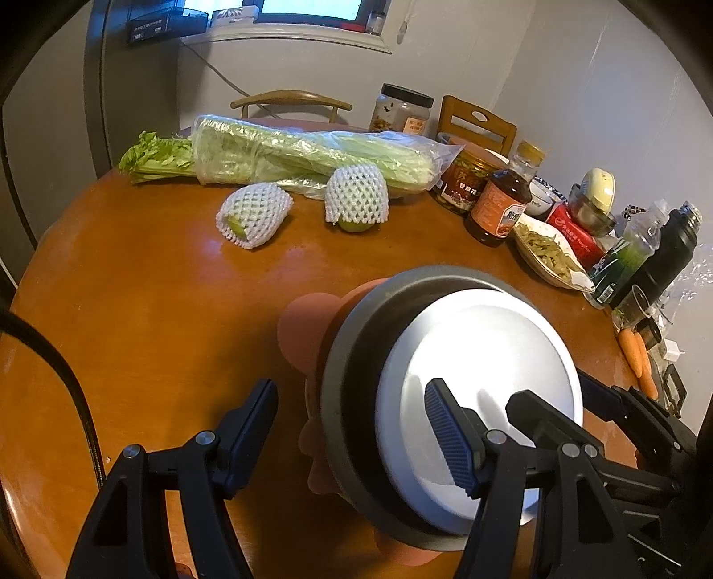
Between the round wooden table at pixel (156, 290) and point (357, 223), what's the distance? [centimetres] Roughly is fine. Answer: 19 centimeters
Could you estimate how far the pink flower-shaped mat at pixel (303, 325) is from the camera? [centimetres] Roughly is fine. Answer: 13 centimeters
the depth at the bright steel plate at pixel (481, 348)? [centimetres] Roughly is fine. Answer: 13 centimeters
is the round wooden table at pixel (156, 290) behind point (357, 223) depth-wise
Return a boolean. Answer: False
